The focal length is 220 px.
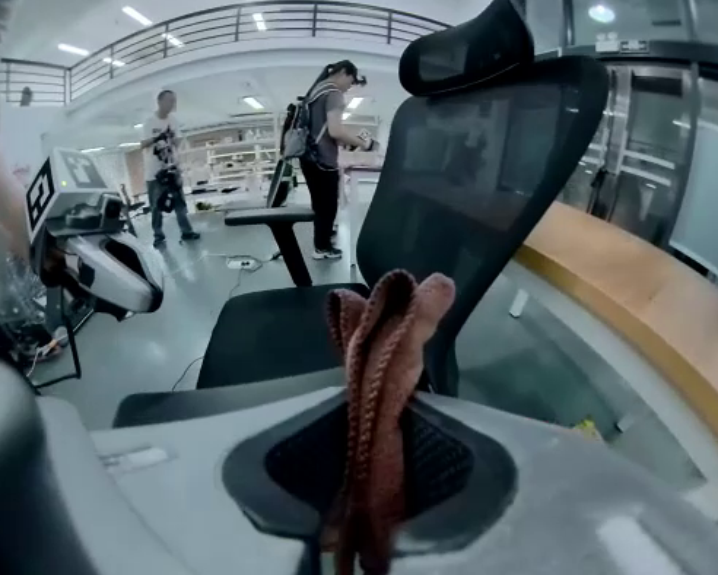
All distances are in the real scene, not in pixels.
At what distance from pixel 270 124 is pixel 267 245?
273.6 cm

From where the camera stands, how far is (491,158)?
0.790ft

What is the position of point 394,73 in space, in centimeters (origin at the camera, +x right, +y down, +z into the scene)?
(51.4, -347.0, 268.0)

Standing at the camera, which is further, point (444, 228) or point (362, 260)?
point (362, 260)

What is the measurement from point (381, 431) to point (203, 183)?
4.933 m

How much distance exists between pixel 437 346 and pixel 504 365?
0.932 metres

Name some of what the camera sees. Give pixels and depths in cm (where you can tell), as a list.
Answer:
- wooden counter (650, 318)
- reddish-brown cloth (378, 371): 8.5 cm

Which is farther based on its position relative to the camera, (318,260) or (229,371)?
(318,260)

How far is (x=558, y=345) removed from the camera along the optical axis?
1.010 metres

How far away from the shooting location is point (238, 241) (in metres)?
2.256

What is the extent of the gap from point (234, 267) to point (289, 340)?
5.142ft

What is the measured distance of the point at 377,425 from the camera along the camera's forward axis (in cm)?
8.3

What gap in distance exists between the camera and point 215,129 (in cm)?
310.4

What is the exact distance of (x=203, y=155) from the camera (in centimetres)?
330.5

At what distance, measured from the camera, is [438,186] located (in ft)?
1.129

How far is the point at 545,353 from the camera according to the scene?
3.180ft

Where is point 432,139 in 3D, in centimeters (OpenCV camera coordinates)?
(13.8, -28.6, 36.0)

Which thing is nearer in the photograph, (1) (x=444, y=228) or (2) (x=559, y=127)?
(2) (x=559, y=127)
